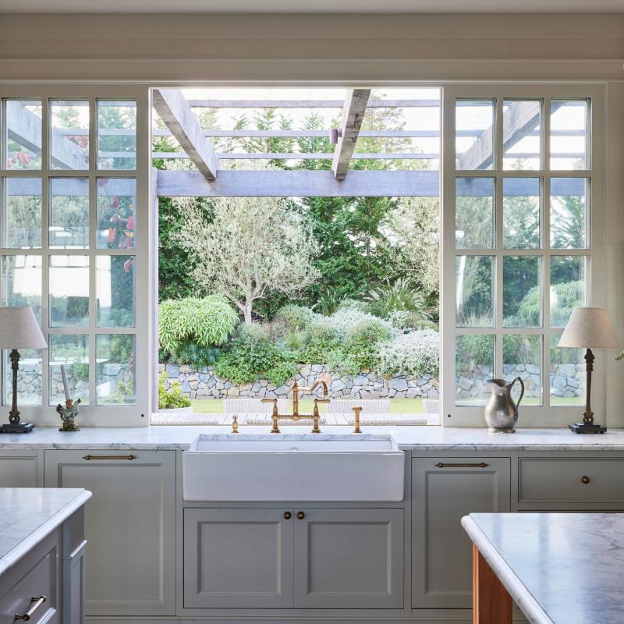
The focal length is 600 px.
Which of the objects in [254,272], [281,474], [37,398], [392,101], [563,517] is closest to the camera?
[563,517]

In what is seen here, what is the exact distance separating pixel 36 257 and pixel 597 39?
2980 mm

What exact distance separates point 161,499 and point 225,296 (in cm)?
550

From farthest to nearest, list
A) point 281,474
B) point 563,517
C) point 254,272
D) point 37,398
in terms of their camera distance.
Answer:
point 254,272 > point 37,398 > point 281,474 > point 563,517

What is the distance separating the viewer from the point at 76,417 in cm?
296

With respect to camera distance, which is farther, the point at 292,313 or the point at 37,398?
the point at 292,313

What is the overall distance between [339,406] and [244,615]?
3.06 meters

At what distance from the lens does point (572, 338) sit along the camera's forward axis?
275cm

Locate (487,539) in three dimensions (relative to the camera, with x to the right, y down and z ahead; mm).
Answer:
(420, 545, 1430)

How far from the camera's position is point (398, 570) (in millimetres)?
2572

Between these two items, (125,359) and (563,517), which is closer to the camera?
(563,517)

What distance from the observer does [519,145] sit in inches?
118

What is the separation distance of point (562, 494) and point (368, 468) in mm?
874

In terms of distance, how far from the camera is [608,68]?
296 centimetres

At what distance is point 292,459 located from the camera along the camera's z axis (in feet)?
8.28

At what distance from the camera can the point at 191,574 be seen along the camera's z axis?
101 inches

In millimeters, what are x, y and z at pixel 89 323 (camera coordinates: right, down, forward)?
(-1102, 56, 2951)

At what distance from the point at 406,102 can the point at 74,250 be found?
2.59 m

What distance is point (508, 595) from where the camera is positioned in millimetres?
1548

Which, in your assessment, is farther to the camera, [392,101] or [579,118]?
[392,101]

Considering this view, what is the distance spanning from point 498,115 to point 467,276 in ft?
2.68

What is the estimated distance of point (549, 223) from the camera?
2984mm

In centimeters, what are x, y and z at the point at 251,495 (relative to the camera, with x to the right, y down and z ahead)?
(-26, 78, 253)
